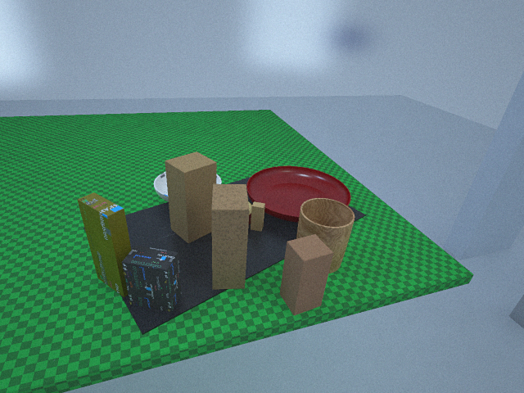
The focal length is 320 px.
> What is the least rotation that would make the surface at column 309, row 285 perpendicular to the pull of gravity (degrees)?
around 90 deg
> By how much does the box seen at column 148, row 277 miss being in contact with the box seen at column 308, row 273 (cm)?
around 15.9 centimeters
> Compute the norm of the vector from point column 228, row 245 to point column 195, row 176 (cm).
around 15.2 centimeters
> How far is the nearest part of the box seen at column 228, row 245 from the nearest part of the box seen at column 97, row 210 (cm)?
around 11.9 centimeters
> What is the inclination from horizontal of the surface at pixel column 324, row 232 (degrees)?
around 90 deg
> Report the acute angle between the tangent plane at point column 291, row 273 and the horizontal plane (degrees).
around 90 deg
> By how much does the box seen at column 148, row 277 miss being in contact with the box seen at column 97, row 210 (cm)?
around 0.5 centimeters
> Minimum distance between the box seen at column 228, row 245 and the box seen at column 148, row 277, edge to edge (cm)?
around 4.9 centimeters
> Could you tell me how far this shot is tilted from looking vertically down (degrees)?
around 59 deg
